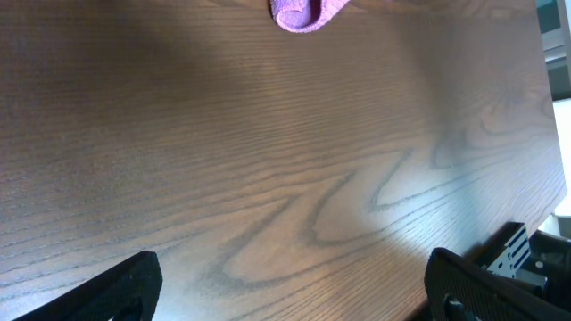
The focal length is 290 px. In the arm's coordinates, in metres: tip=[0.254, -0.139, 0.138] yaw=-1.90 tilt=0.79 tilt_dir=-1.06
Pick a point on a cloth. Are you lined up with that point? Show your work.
Cloth: pixel (300, 14)
Spot straight below the gripper: (175, 221)
Error right in the picture ≈ 0.109 m
Error up in the picture ≈ 0.201 m
Picture right, in the arm's axes = (cos(yaw), sin(yaw)) = (cos(-1.90), sin(-1.90)) = (-0.323, -0.946)
Picture up, in the arm's axes = (-sin(yaw), cos(yaw)) = (0.946, -0.323)
Move = error right × picture right + error up × picture up = 0.109 × (-0.323, -0.946) + 0.201 × (0.946, -0.323) = (0.155, -0.168) m
New position = tip + move = (0.254, -0.139) + (0.155, -0.168) = (0.409, -0.307) m
Distance to move = √(0.155² + (-0.168)²) = 0.229 m
Lined up (within 0.02 m)? 0.229 ≥ 0.02, so no
